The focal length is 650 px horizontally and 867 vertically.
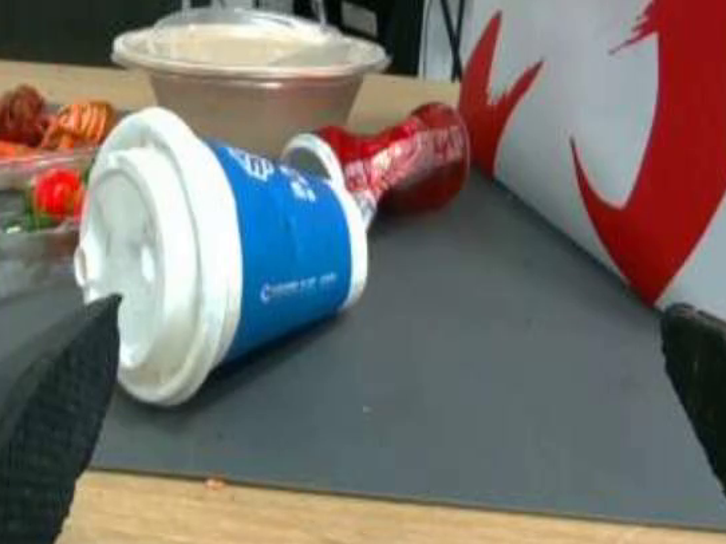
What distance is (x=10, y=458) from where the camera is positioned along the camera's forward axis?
76 millimetres

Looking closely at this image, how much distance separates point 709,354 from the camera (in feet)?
0.364

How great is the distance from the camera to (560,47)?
43.5 cm

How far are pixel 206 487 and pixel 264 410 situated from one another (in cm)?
4.4

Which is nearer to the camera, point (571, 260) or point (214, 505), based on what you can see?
point (214, 505)

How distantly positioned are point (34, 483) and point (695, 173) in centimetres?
35.1

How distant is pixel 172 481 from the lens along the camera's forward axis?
239 millimetres

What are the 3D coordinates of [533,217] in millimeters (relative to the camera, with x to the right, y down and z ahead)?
(124, -29, 483)

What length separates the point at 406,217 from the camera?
0.459 metres

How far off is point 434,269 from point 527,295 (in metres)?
0.055

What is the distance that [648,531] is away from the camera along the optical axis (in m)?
0.245

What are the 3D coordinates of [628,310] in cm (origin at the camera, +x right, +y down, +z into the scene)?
(15.3, 1.7, 38.2)

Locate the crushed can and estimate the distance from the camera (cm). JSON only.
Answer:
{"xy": [398, 156], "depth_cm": 41.4}

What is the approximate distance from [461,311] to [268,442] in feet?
0.466

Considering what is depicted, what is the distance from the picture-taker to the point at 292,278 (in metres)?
0.279

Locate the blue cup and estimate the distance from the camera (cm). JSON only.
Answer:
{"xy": [225, 247], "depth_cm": 23.9}

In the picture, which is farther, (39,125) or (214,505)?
(39,125)

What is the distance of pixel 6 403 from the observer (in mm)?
80

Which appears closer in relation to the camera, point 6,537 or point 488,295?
point 6,537
